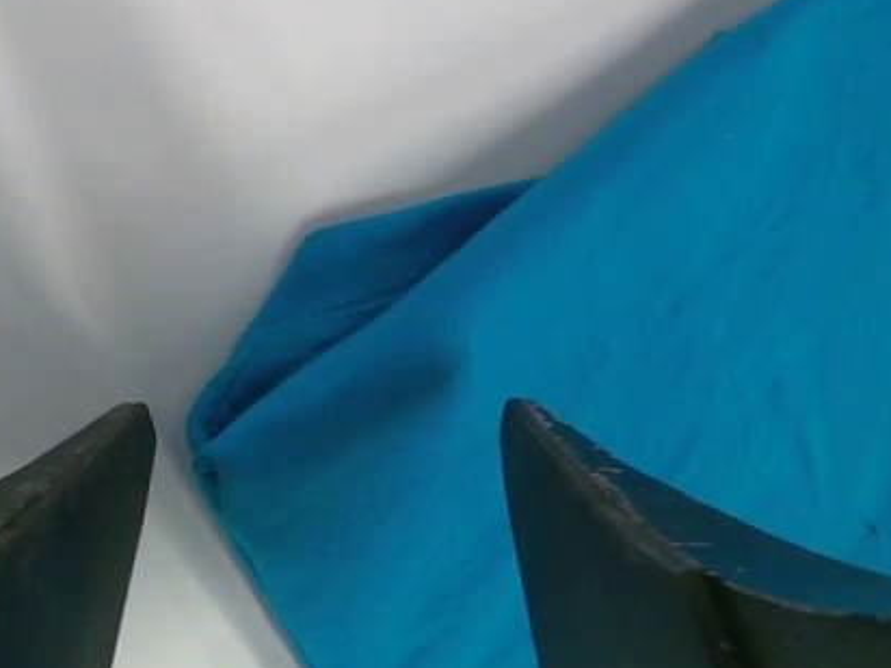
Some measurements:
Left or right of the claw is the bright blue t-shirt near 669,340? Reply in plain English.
In the photo, the bright blue t-shirt near 669,340 is found to the right of the gripper.

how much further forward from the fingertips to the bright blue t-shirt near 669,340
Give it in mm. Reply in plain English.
Ignoring sideways offset, the bright blue t-shirt near 669,340 is ahead of the fingertips along the tool axis by 48 mm.

